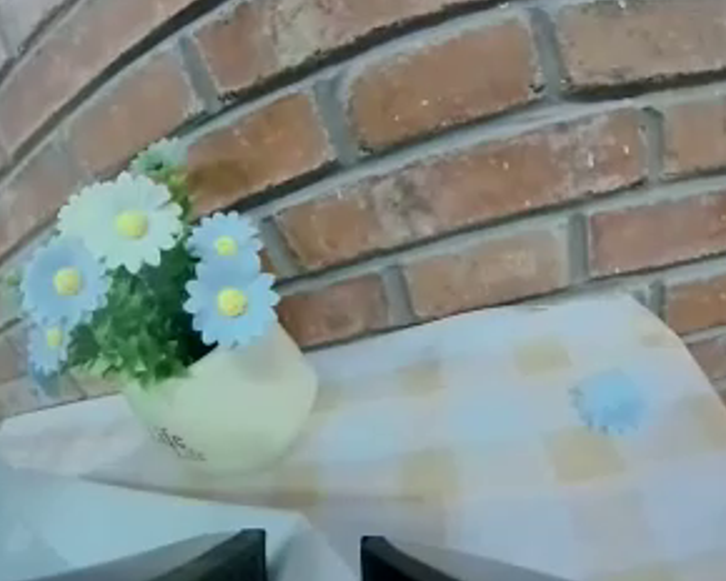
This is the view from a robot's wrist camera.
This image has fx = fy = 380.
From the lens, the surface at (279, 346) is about 22.1 centimeters away.
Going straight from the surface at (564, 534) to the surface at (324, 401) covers 15.8 centimeters.
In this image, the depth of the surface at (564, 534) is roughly 12.3 centimeters.
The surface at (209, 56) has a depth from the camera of 19.8 centimeters.
